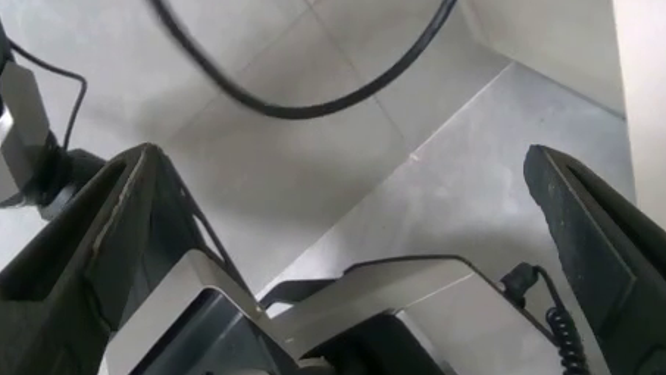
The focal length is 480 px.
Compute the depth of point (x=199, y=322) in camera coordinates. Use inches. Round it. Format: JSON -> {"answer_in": 16}
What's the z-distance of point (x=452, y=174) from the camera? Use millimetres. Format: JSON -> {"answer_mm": 892}
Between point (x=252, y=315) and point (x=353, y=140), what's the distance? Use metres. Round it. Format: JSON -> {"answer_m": 0.51}
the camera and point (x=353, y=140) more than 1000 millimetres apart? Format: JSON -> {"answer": false}
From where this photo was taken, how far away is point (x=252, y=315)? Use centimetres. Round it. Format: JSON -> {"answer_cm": 40}
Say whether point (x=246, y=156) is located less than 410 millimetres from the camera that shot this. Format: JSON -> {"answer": false}
